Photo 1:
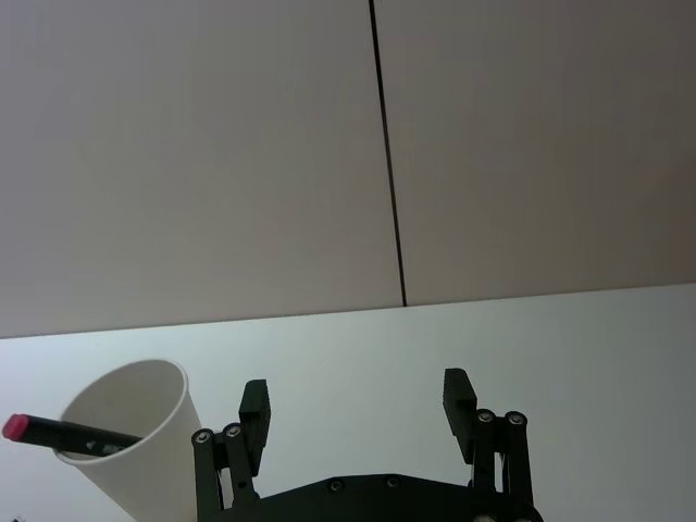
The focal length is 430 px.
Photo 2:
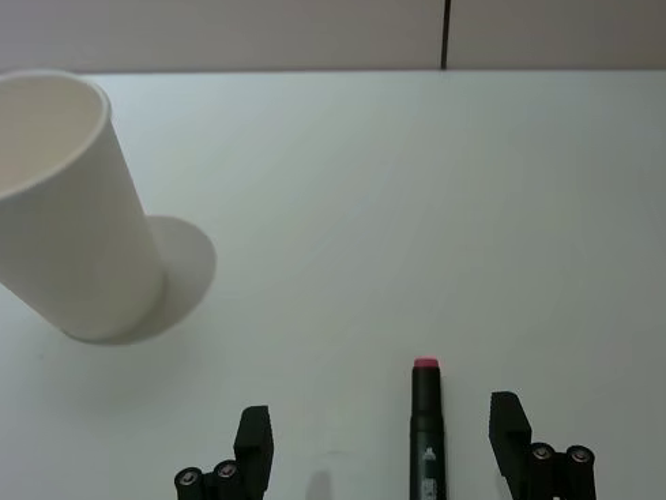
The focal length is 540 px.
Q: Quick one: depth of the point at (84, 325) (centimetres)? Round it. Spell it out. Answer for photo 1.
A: Sixty centimetres.
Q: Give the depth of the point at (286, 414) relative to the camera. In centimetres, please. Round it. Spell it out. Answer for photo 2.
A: Thirty centimetres.
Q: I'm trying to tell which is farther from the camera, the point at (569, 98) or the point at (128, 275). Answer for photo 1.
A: The point at (128, 275).
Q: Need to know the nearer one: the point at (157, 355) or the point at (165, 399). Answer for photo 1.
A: The point at (165, 399).
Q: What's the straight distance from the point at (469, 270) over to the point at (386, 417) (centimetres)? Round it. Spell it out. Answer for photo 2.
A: Twelve centimetres.
